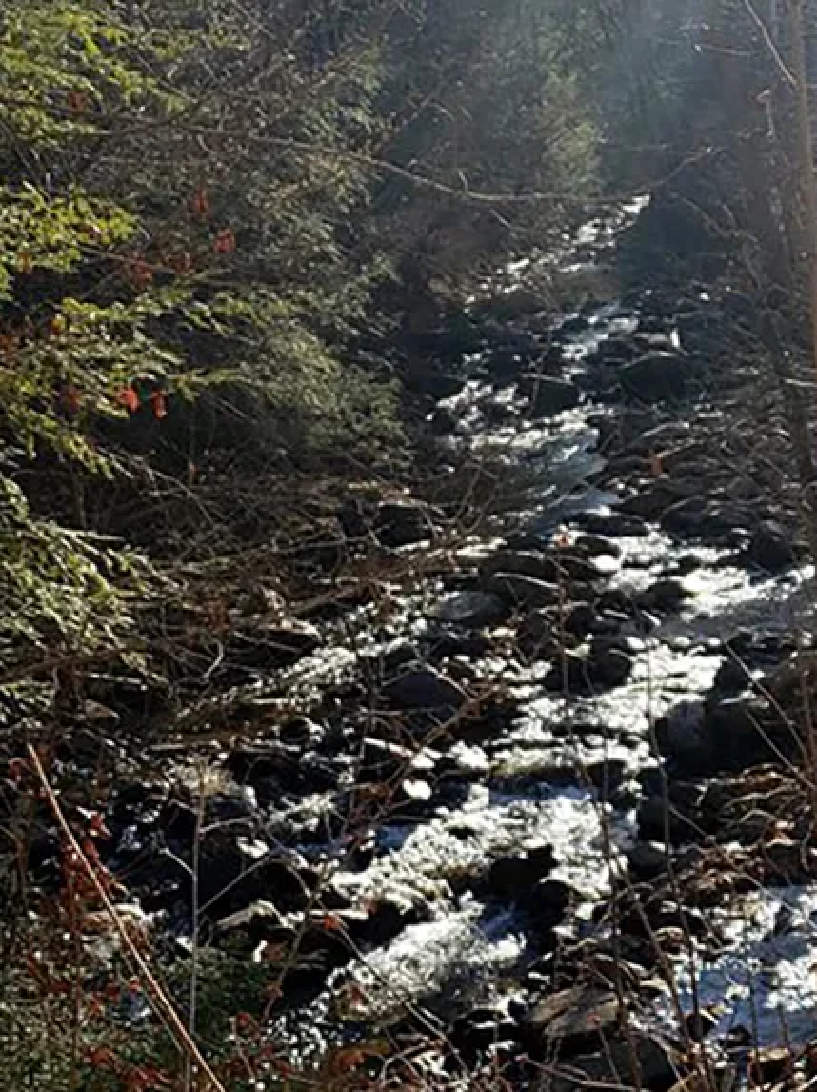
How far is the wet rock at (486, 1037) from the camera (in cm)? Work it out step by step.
Edges: (450, 1044), (518, 1023)
Actual size: about 28.6 cm
Apparent size = sqrt((518 - 450)^2 + (1044 - 1023)^2) = 71 px
Focal length: about 1870 px
Depth = focal length * actual size / apparent size = 1870 * 28.6 / 71 = 753.3 cm
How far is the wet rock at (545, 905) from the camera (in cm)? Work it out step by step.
Edges: (519, 901), (579, 901)
Actual size: about 28.0 cm
Apparent size = 579 - 519 = 60 px
Depth = focal length * actual size / apparent size = 1870 * 28.0 / 60 = 872.7 cm
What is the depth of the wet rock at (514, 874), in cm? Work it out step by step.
Edges: (491, 899), (549, 845)
Actual size: about 37.7 cm
Apparent size = sqrt((549 - 491)^2 + (899 - 845)^2) = 79 px
Depth = focal length * actual size / apparent size = 1870 * 37.7 / 79 = 892.4 cm
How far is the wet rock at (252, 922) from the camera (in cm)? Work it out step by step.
Edges: (212, 934), (291, 918)
Actual size: about 35.3 cm
Apparent size = sqrt((291 - 212)^2 + (934 - 918)^2) = 81 px
Depth = focal length * actual size / apparent size = 1870 * 35.3 / 81 = 815.0 cm
